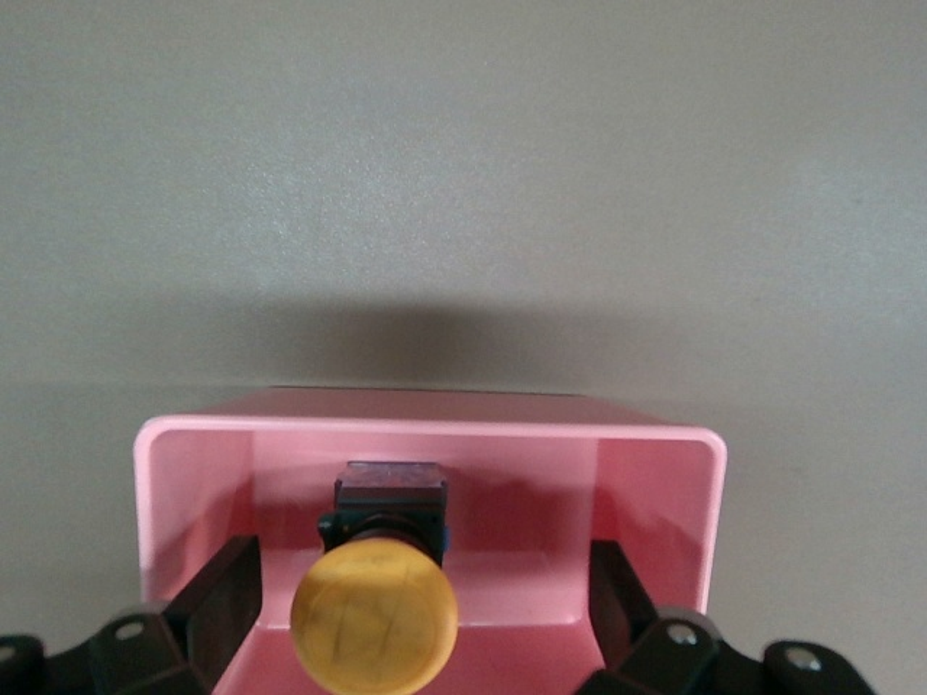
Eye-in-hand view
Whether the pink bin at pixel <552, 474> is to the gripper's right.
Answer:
yes
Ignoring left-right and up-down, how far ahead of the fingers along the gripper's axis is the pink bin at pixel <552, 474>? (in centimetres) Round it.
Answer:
5 centimetres
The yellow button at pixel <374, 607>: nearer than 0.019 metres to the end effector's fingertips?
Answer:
no
